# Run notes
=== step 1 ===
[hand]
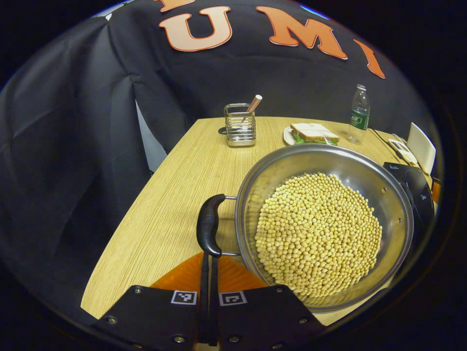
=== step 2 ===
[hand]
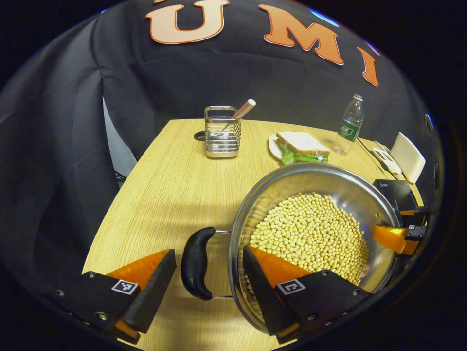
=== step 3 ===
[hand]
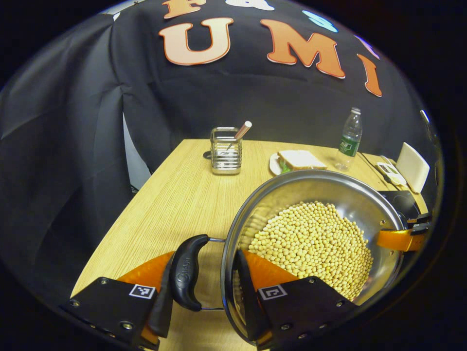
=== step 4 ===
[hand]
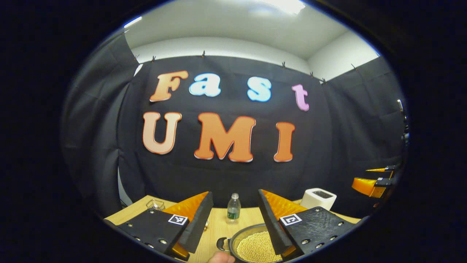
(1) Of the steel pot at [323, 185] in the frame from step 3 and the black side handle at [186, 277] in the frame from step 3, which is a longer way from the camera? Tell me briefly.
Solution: The steel pot, I'd say.
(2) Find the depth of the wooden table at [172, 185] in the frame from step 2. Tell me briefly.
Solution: The depth is 238 mm.
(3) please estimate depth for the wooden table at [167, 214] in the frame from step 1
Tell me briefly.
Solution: Close to 205 mm.
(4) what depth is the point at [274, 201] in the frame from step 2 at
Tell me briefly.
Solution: Looks like 209 mm.
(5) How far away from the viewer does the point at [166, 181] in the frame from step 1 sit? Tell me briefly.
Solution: Estimated at 269 mm.
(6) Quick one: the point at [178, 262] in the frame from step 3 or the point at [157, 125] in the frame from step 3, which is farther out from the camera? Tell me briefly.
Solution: The more distant is the point at [157, 125] in the frame from step 3.
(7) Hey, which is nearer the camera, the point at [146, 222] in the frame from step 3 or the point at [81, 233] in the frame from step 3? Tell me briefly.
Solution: The closer one is the point at [146, 222] in the frame from step 3.
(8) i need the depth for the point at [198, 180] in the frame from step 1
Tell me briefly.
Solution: The point at [198, 180] in the frame from step 1 sits about 271 mm away.
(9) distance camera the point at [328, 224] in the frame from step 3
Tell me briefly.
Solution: It's roughly 197 mm from the lens.
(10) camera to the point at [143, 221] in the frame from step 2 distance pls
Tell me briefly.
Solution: I'd say 175 mm.
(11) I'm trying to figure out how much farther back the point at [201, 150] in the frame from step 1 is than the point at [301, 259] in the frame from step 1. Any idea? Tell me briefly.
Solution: That's about 218 mm.
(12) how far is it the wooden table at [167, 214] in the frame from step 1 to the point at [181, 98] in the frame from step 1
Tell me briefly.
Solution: 626 mm or so.
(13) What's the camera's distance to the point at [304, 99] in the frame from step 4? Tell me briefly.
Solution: I'd estimate 745 mm.
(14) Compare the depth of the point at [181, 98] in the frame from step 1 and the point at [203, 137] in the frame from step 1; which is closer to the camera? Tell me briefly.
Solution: It looks like the point at [203, 137] in the frame from step 1 is nearer.
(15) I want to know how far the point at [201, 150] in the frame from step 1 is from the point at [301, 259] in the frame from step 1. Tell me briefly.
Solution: My estimate is 318 mm.
